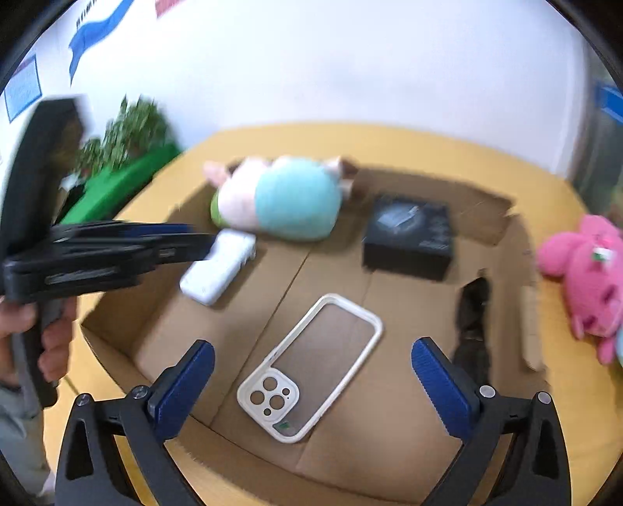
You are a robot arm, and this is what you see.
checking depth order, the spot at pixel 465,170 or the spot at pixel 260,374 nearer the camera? the spot at pixel 260,374
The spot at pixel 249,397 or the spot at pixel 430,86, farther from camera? the spot at pixel 430,86
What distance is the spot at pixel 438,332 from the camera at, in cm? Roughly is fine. 15 cm
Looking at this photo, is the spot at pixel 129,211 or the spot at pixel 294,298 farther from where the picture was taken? the spot at pixel 129,211
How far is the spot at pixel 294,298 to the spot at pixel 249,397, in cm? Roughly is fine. 8 cm
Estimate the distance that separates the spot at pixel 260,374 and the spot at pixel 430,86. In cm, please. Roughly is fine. 74 cm
